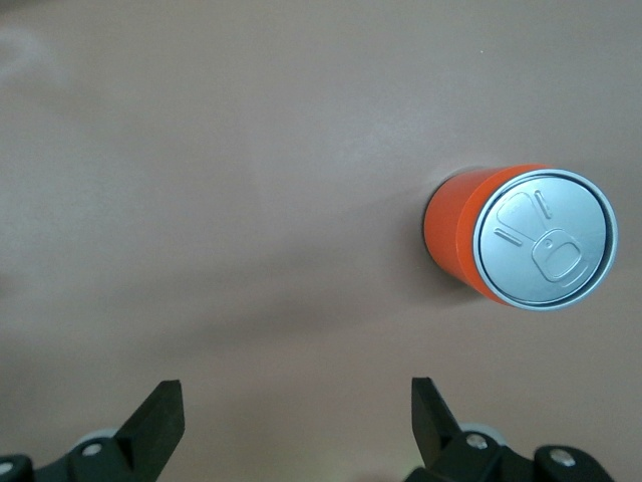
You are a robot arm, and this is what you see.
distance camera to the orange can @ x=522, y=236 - 44.8 centimetres.
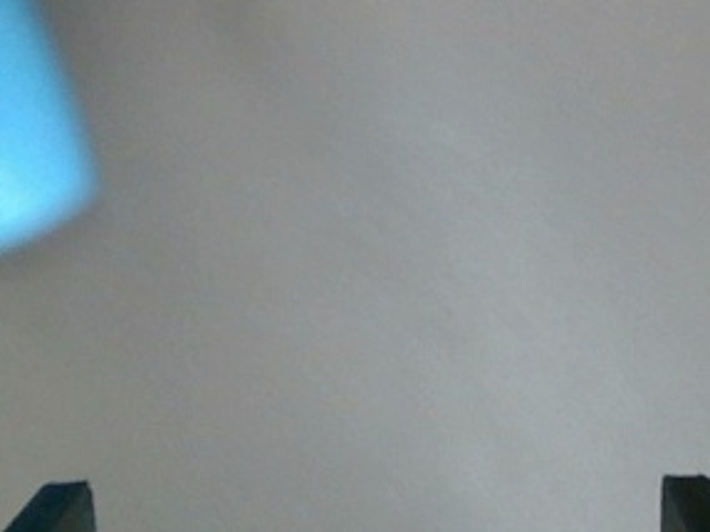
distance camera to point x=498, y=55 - 36.8 centimetres.
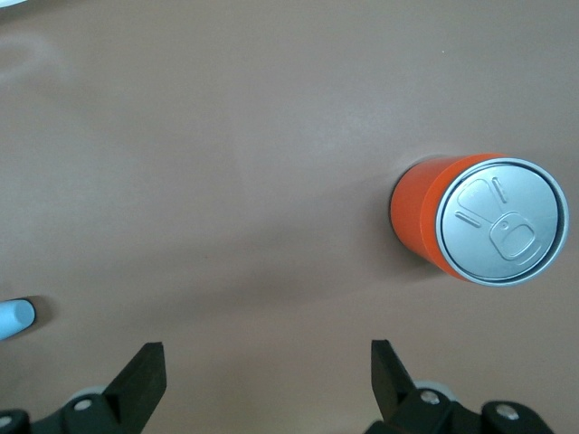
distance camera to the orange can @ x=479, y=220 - 44.5 centimetres.
